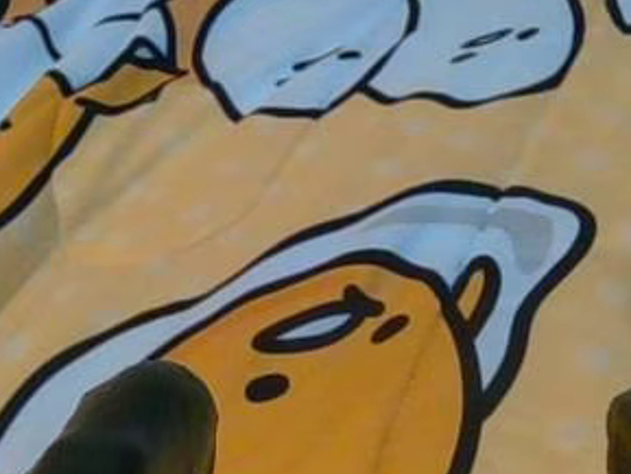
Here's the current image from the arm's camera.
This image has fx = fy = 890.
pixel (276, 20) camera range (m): 0.45
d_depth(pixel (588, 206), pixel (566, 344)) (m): 0.05
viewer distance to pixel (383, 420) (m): 0.23
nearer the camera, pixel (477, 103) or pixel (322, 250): pixel (322, 250)
